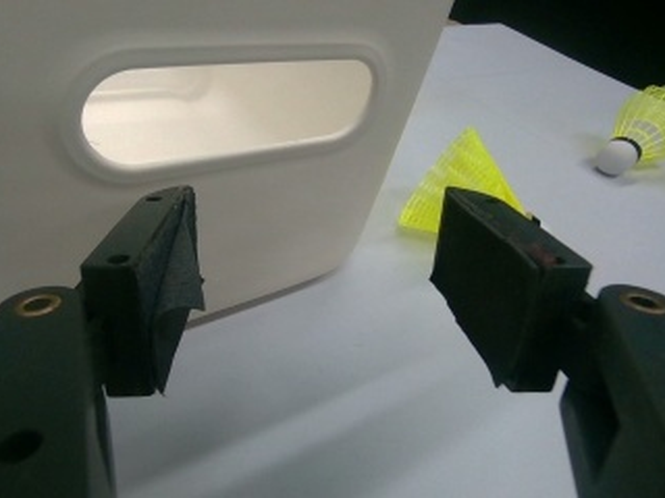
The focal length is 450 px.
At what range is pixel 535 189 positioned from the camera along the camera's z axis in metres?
0.342

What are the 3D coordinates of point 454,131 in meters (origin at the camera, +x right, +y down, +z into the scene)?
(0.101, -0.098, 0.386)

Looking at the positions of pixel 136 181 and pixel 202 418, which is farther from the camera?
pixel 202 418

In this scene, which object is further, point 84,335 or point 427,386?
point 427,386

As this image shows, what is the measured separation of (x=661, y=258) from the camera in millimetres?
307

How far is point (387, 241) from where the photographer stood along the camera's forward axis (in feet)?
0.840

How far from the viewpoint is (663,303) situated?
0.076m

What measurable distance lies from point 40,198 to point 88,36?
41mm

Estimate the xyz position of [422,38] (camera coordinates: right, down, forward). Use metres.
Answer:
(0.029, -0.068, 0.147)

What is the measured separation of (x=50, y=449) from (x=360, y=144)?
132 millimetres

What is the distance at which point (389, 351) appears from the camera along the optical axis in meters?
0.198

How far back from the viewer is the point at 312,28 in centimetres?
11.8

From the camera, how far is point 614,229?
12.71 inches

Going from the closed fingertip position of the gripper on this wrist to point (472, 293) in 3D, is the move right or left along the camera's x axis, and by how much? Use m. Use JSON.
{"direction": "right", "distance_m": 0.034}

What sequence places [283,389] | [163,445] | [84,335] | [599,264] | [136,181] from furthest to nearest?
1. [599,264]
2. [283,389]
3. [163,445]
4. [136,181]
5. [84,335]

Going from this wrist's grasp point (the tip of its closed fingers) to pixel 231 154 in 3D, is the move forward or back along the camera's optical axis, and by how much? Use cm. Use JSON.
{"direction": "forward", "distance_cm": 1.9}

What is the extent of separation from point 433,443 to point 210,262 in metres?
0.106

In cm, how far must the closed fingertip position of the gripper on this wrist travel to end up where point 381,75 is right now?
6.3

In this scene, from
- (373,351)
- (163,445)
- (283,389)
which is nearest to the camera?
(163,445)

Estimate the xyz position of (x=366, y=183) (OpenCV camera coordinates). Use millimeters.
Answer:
(13, -26, 181)

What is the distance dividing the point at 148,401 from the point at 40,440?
0.379 ft

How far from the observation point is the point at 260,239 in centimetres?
16.1

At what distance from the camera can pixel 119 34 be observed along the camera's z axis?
0.091m

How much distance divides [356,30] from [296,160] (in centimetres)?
4.1

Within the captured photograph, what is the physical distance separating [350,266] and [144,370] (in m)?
0.162

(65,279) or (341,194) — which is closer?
(65,279)

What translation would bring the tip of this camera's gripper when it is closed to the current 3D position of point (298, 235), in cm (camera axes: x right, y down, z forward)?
(-0.9, -0.1, 6.6)
